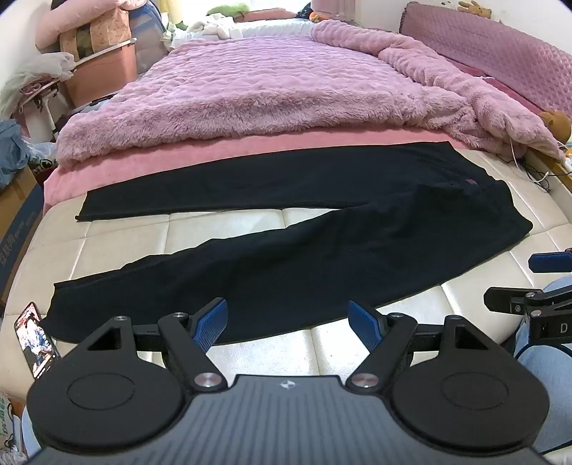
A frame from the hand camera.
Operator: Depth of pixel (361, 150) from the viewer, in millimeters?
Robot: 551 mm
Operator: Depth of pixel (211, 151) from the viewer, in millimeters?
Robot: 567 mm
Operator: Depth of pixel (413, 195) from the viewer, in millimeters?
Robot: 405 mm
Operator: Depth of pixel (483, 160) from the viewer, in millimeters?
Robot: 565 mm
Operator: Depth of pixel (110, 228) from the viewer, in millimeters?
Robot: 436 mm
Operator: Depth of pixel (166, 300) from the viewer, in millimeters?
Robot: 322 mm
